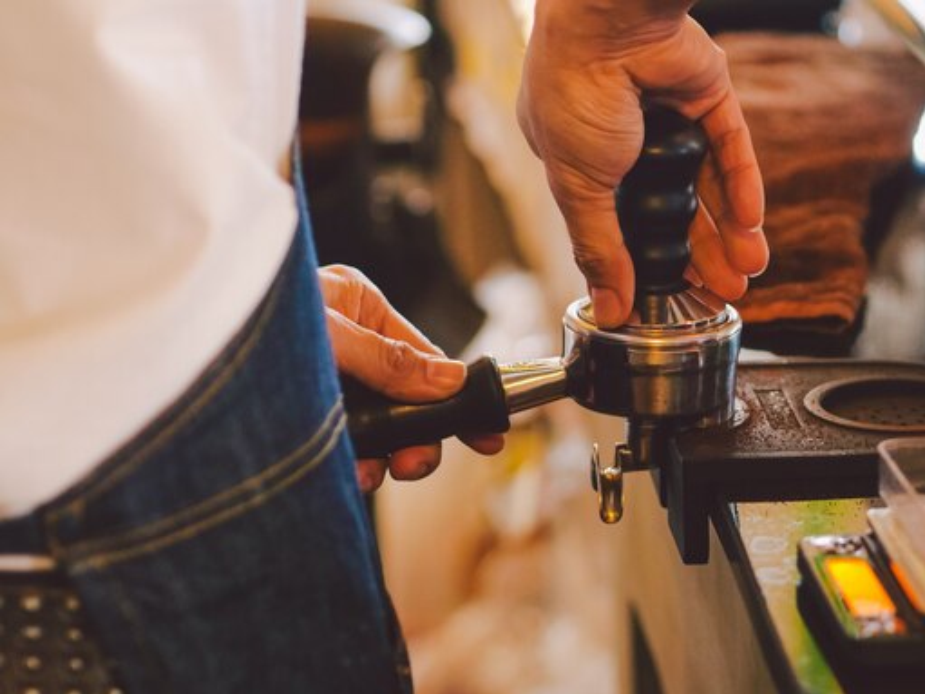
Q1. Tell me how far into the scene the brown cloth at 819,167 sits, measured from the camera.
A. 1056 mm
B. 2124 mm
C. 525 mm
A1. A.

